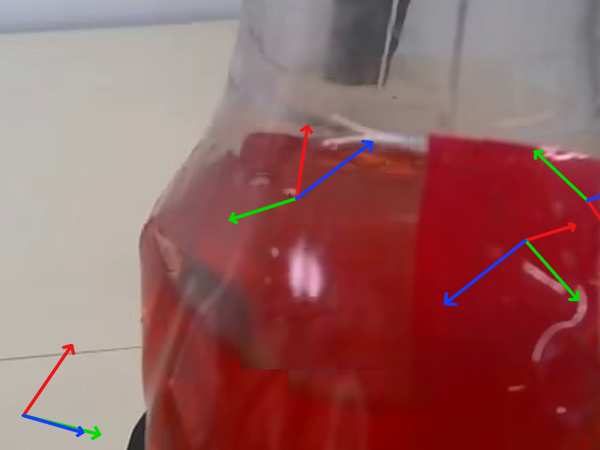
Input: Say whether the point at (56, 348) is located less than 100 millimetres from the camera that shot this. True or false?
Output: False.
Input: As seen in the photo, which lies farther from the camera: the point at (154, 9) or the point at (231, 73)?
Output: The point at (154, 9).
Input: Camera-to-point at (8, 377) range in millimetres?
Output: ~181 millimetres.
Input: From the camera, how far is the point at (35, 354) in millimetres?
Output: ~189 millimetres.
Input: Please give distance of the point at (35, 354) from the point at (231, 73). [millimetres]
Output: ~229 millimetres.
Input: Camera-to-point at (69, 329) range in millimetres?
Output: ~199 millimetres.
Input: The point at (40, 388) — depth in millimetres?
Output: ~177 millimetres.
